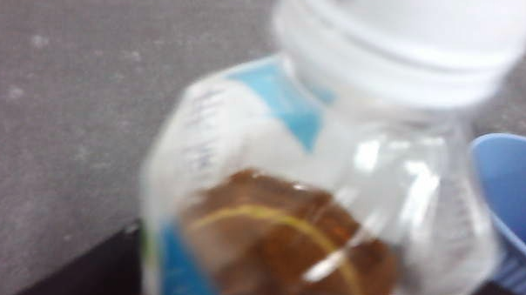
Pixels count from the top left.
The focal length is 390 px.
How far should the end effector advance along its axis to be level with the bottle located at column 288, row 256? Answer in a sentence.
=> In the gripper's forward direction, the gap from the tips to the bottle located at column 288, row 256 measures 1.1 centimetres.
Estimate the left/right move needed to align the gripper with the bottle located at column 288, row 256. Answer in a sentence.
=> To line the gripper up with the bottle located at column 288, row 256, it needs to move 0.8 centimetres right.
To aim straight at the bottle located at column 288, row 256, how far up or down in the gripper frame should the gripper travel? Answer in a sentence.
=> For the arm to point straight at the bottle located at column 288, row 256, its up/down shift in the gripper's own frame is 1.9 centimetres down.
